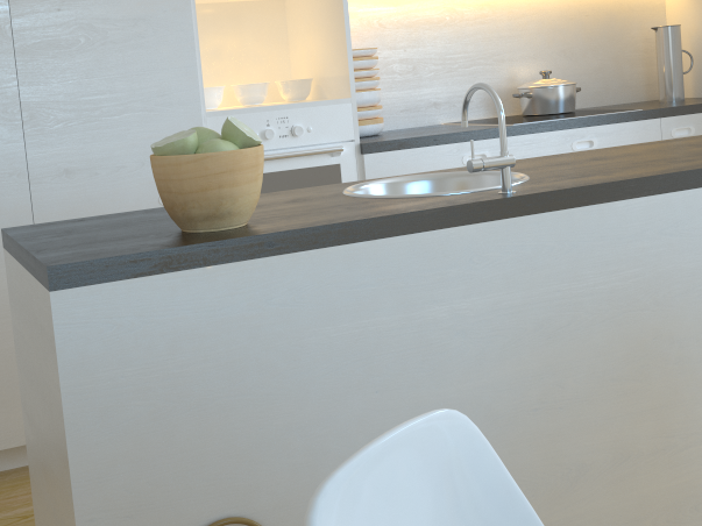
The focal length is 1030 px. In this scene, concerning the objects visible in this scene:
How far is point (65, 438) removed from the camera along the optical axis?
1.63 metres

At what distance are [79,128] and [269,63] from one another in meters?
1.09

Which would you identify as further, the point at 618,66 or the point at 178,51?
the point at 618,66

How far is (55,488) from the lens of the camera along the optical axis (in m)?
1.84

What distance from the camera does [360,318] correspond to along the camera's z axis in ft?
6.00

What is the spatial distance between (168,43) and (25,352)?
1686 millimetres

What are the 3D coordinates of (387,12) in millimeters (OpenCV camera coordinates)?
(157, -1087, 4400)

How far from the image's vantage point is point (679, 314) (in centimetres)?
214

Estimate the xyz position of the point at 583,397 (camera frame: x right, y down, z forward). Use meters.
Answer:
(0.45, 0.26, 2.06)

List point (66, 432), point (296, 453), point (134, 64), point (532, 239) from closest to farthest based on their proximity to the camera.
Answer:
point (66, 432) < point (296, 453) < point (532, 239) < point (134, 64)

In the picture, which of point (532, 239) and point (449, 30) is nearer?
point (532, 239)

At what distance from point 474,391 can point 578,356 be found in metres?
0.24

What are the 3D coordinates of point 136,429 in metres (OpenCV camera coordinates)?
(-0.35, 0.27, 1.68)

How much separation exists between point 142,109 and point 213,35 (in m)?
0.79

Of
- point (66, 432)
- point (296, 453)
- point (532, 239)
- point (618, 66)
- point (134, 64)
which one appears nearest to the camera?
point (66, 432)

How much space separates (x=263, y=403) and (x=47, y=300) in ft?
1.32

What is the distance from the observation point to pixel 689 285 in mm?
2147

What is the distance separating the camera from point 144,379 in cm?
168

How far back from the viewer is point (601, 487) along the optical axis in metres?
2.11

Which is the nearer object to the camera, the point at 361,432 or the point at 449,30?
the point at 361,432

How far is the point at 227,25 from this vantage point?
161 inches

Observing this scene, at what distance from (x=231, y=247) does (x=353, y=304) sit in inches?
9.9

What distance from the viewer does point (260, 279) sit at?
174 centimetres
